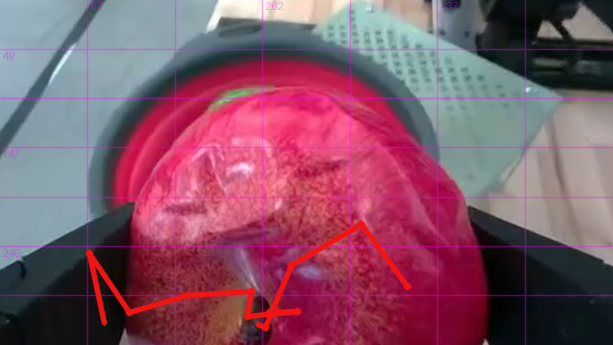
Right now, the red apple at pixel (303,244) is 3.2 centimeters from the gripper tips.
